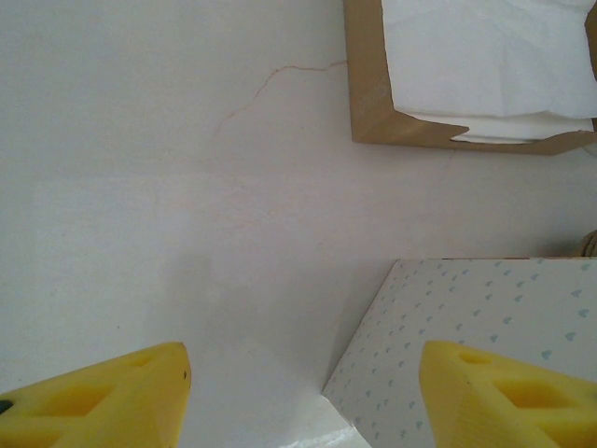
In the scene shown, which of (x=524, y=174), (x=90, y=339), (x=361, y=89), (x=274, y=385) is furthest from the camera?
(x=524, y=174)

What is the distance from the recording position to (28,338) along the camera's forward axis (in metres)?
0.202

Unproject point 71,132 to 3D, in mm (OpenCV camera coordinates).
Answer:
(-138, -56, 221)

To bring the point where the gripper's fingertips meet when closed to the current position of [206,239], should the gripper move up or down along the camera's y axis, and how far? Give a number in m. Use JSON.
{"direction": "up", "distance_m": 0.025}

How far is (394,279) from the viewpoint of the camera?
0.843 feet

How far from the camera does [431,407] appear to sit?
9.0cm

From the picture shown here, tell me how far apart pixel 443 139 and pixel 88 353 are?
0.890 ft

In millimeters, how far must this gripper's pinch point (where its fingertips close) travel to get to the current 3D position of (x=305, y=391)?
167

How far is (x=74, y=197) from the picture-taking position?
217mm

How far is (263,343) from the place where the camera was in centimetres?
23.8

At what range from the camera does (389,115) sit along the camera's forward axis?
0.230 metres

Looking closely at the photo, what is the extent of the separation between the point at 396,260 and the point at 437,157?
0.093 m

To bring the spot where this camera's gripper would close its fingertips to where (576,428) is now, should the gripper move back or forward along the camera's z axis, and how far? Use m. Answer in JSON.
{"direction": "back", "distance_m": 0.036}

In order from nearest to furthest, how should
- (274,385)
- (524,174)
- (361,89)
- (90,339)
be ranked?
(90,339), (274,385), (361,89), (524,174)

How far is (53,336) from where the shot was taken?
8.07 inches

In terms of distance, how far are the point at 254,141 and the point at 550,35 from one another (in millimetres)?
254

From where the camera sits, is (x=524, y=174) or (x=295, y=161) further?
(x=524, y=174)

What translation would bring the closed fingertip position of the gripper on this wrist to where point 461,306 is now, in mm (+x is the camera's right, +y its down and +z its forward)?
(79, 6, 88)

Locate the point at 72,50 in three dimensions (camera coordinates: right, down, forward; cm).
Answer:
(-14.2, -10.8, 22.7)

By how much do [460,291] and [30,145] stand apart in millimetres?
256

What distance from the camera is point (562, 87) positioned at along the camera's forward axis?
0.936 feet

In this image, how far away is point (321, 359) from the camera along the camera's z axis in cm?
24.8

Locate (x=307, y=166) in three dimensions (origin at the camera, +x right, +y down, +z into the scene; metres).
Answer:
(0.006, -0.041, 0.263)

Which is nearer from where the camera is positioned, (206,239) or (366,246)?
(206,239)

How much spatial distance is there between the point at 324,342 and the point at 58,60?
0.811 ft

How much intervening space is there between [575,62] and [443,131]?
0.149 meters

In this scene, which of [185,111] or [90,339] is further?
[185,111]
